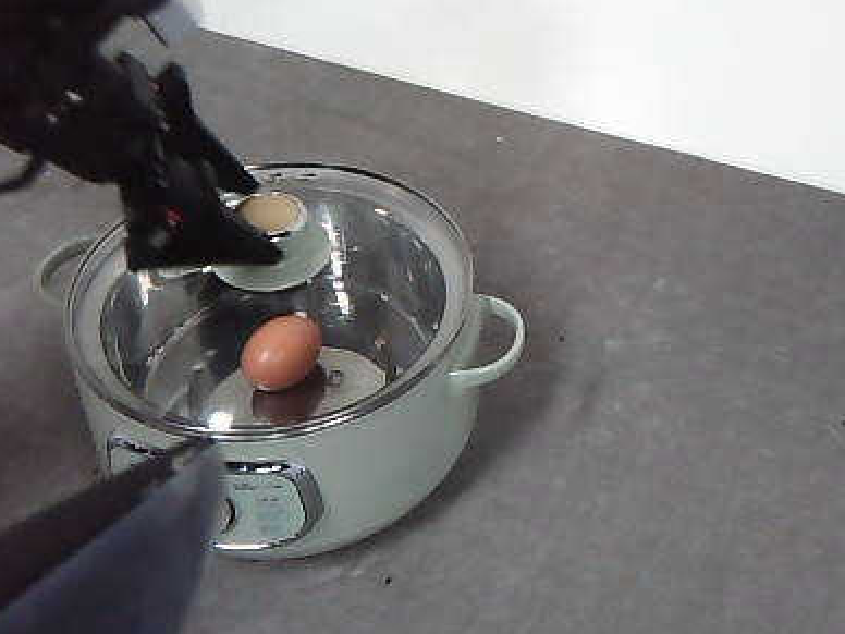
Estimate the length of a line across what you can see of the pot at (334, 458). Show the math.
Actual size ≈ 22.8 cm
Edges: (94, 439), (472, 287)
Apparent size = √((472 - 94)² + (439 - 287)²) = 407 px
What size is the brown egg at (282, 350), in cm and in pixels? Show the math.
Actual size ≈ 5.4 cm
Edges: (251, 382), (313, 320)
Apparent size = √((313 - 251)² + (382 - 320)²) = 88 px
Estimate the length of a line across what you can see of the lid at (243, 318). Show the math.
Actual size ≈ 23.3 cm
Edges: (87, 384), (457, 229)
Apparent size = √((457 - 87)² + (384 - 229)²) = 401 px
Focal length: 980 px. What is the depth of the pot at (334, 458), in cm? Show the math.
Depth = focal length × actual size / apparent size = 980 × 22.8 / 407 = 54.9 cm
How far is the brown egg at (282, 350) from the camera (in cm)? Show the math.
Depth = focal length × actual size / apparent size = 980 × 5.4 / 88 = 60.1 cm
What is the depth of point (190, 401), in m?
0.651
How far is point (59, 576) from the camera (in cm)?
9.0
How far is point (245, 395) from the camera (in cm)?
66.9
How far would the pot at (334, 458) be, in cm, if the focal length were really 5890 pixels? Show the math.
Depth = focal length × actual size / apparent size = 5890 × 22.8 / 407 = 330.0 cm
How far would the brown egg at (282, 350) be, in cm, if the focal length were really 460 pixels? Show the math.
Depth = focal length × actual size / apparent size = 460 × 5.4 / 88 = 28.2 cm
